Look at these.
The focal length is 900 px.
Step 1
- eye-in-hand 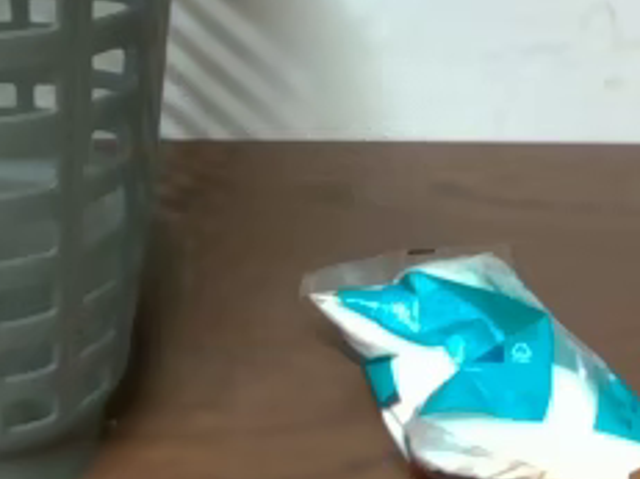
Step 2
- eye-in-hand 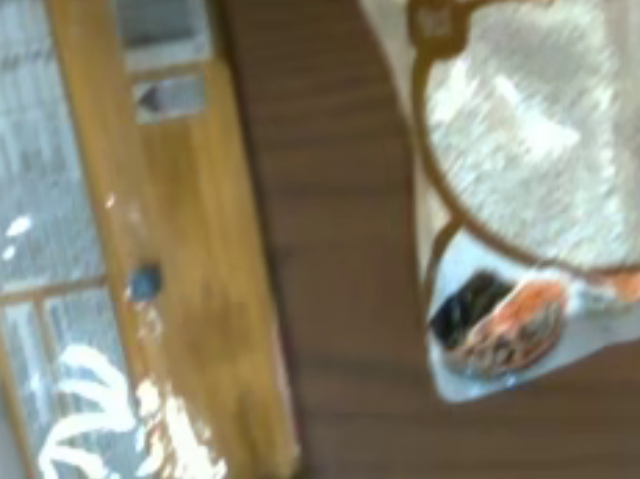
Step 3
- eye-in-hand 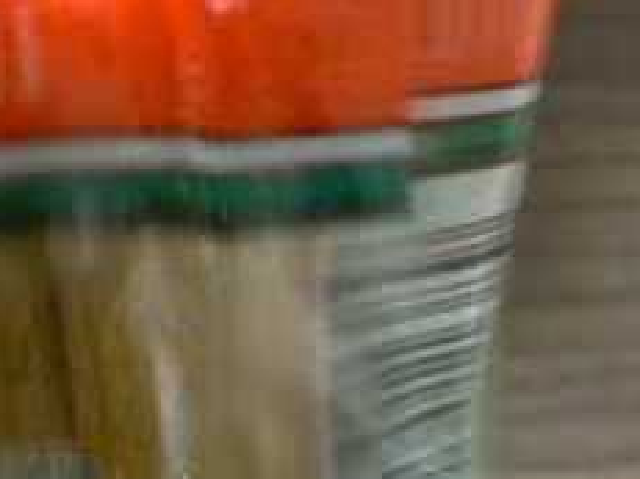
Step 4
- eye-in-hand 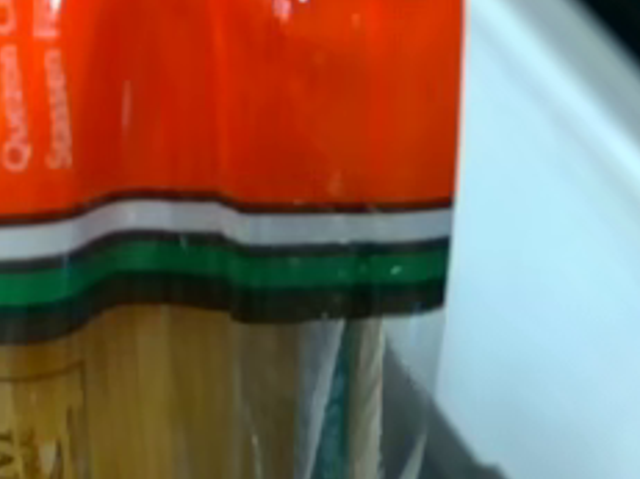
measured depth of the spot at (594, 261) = 0.468 m.
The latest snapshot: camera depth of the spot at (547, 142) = 0.473 m.
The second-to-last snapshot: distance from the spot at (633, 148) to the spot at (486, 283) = 0.022 m.
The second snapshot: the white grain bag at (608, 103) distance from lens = 0.280 m.
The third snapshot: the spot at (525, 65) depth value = 0.099 m.
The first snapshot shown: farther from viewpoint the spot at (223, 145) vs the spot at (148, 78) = The spot at (223, 145).
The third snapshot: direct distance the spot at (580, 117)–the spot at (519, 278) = 0.019 m.
